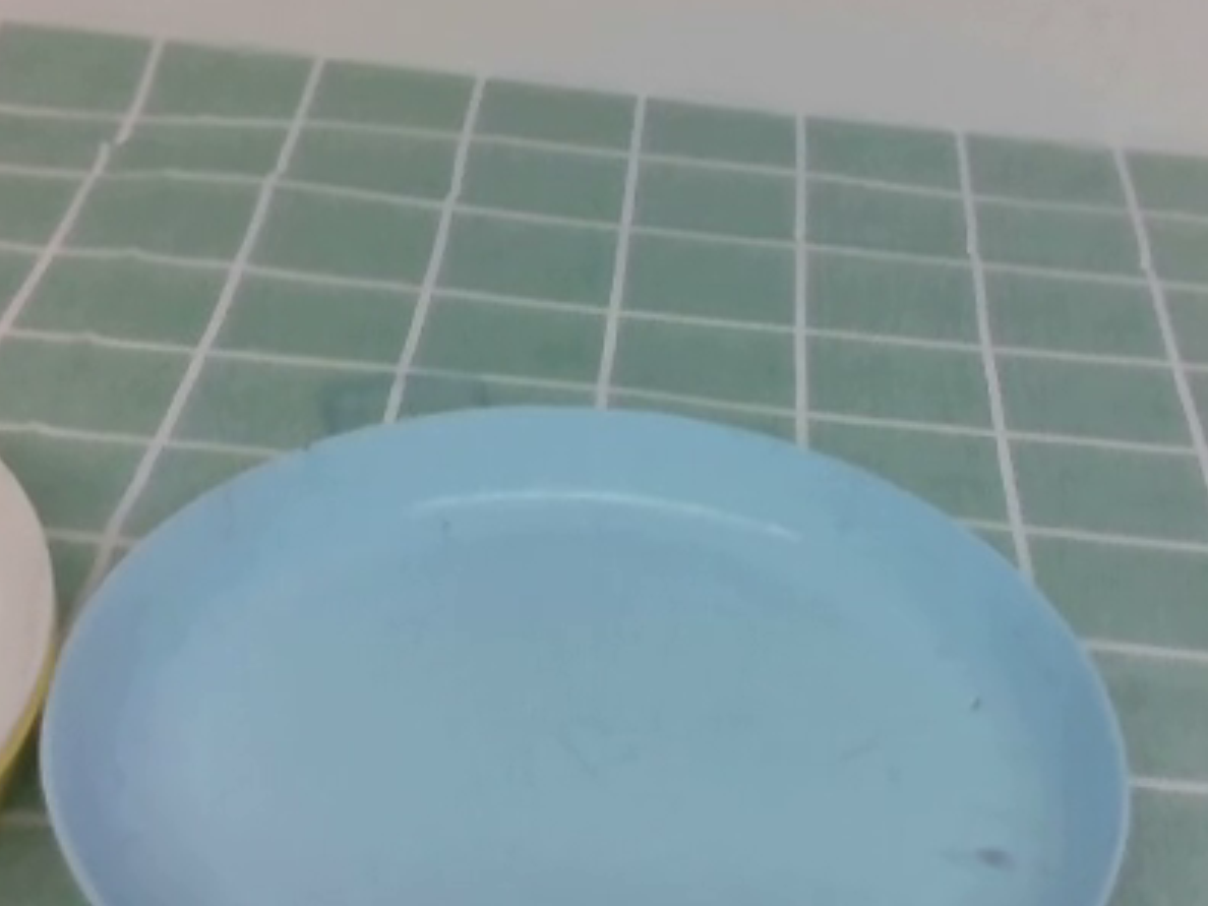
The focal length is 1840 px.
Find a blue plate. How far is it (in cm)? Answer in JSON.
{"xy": [584, 751], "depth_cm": 34.5}
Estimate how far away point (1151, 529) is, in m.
0.43
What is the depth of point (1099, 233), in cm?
53.9
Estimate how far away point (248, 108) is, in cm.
54.7
